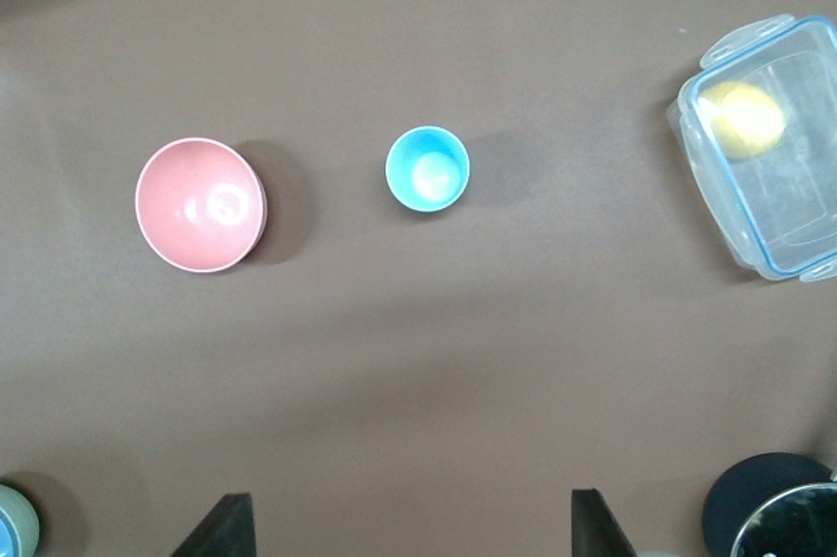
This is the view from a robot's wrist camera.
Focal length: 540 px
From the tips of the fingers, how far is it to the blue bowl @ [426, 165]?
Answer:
approximately 44.8 centimetres
